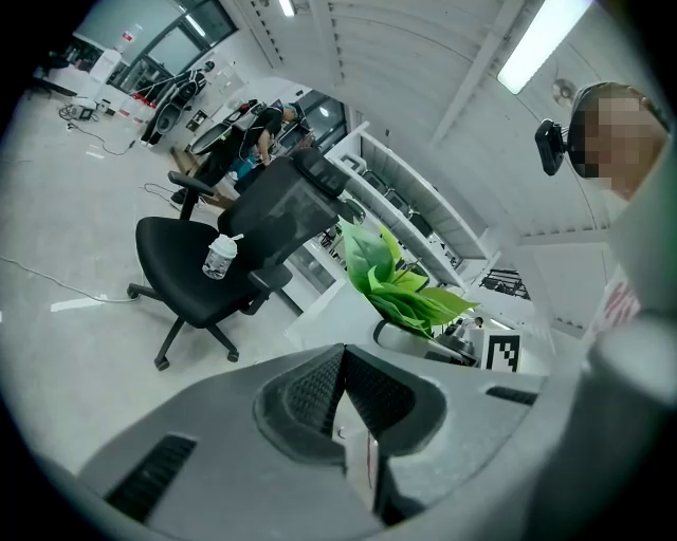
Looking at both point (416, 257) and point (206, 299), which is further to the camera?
point (416, 257)

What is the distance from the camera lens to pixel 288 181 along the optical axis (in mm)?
776

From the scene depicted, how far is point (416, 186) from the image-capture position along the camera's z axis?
1543 mm

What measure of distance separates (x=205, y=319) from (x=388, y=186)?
180.1cm

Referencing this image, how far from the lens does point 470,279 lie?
1566 millimetres

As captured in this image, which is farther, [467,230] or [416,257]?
[416,257]

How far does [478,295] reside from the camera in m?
5.250

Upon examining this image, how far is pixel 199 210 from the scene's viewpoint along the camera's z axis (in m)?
1.537

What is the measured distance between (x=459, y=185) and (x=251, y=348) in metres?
3.636

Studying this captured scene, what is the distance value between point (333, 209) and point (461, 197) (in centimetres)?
301.9

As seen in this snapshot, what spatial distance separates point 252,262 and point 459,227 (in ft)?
6.229

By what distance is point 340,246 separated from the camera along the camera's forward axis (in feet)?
11.408

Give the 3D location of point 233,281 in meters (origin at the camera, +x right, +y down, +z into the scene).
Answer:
(-0.452, 0.045, 0.575)

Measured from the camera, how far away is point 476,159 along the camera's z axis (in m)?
1.598

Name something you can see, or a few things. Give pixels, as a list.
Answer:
- plant [400, 282]

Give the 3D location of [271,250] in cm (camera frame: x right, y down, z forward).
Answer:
(-37.2, -9.9, 76.8)

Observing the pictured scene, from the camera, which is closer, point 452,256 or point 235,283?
point 235,283

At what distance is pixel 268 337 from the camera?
110.6cm
